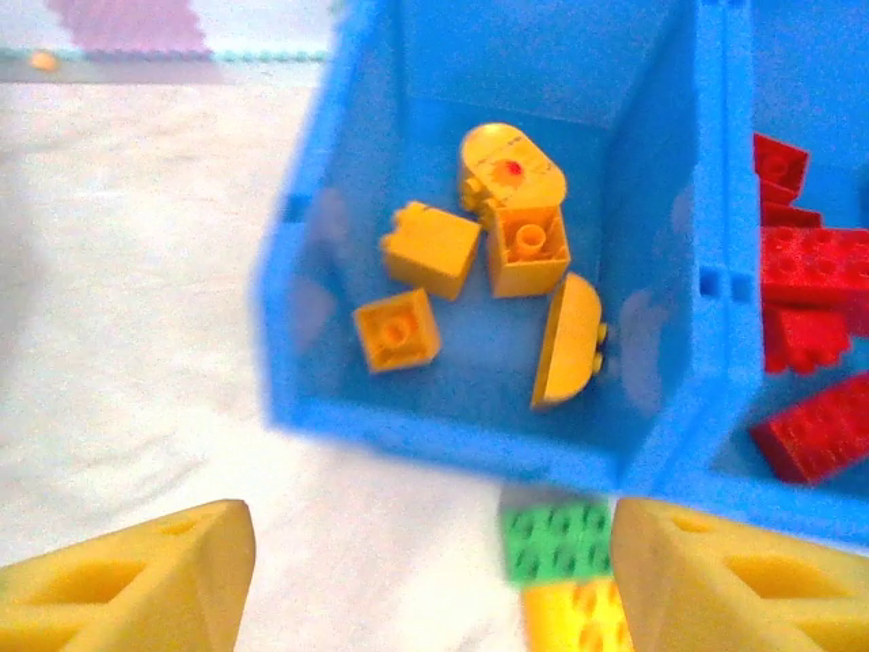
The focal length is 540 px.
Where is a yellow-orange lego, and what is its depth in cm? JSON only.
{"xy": [397, 326], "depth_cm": 25.8}
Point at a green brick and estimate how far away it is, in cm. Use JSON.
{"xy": [553, 542], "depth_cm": 23.2}
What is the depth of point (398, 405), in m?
0.269
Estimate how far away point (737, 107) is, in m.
0.197
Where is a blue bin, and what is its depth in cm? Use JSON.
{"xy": [614, 84], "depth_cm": 28.9}
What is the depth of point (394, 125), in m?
0.293
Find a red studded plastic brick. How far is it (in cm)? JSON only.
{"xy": [819, 438], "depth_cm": 24.5}
